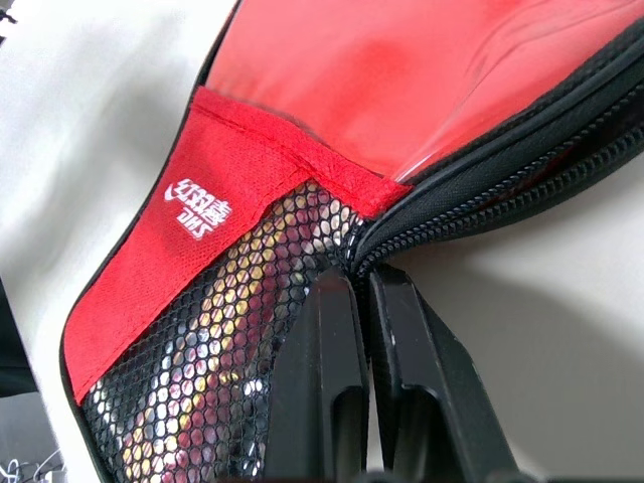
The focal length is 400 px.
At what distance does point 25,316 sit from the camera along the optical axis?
0.741 feet

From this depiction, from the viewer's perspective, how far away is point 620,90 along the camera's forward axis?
0.07 metres

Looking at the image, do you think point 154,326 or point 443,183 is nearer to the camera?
point 443,183

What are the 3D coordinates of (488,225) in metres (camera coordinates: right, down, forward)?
(0.036, -0.003, 0.083)

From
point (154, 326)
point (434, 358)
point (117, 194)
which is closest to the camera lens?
point (434, 358)

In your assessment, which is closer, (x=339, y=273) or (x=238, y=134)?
(x=339, y=273)

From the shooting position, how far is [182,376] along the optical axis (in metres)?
0.11

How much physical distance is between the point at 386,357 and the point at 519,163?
0.04 meters

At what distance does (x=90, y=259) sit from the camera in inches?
8.73

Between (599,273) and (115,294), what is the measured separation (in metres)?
0.15

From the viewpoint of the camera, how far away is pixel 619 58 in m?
0.07

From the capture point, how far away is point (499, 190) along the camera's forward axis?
0.250 feet

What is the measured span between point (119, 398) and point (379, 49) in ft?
0.44

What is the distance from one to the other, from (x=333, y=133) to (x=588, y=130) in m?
0.06

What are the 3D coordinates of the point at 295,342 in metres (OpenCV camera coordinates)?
(-0.004, 0.018, 0.068)

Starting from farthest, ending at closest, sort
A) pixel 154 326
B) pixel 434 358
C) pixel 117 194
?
pixel 117 194 → pixel 154 326 → pixel 434 358

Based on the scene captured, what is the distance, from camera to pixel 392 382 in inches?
2.45

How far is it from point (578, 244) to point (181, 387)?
110mm

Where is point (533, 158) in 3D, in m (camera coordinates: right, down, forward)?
(0.041, -0.015, 0.074)

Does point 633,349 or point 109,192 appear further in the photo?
point 109,192

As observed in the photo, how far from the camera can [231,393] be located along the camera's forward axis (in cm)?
10.1

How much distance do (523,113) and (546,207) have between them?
25mm

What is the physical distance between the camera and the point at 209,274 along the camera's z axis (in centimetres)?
12.0
